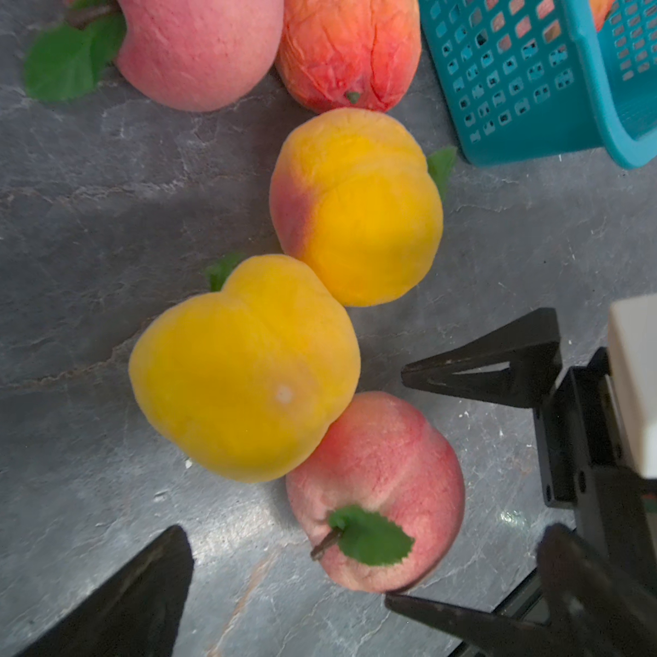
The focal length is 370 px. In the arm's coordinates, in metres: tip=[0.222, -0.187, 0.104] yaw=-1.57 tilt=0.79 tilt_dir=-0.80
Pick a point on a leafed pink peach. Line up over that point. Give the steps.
Leafed pink peach: at (376, 489)
Where the gripper would land: (244, 455)
Offset right in the image ≈ 0.028 m
Offset up in the image ≈ -0.002 m
Image right, in the arm's axes = (cos(yaw), sin(yaw)) = (cos(-1.57), sin(-1.57)) = (0.001, -1.000)
Image up, in the arm's axes = (-sin(yaw), cos(yaw)) = (1.000, 0.001)
Move = offset right × image right + offset up × image up = 0.028 × (0.001, -1.000) + (-0.002) × (1.000, 0.001) = (-0.002, -0.028) m
Target = tip + move = (0.222, -0.187) + (-0.002, -0.028) = (0.220, -0.215) m
Length of the move = √((-0.002)² + (-0.028)²) = 0.028 m
Lined up before moving (within 0.02 m)? 0.028 ≥ 0.02, so no
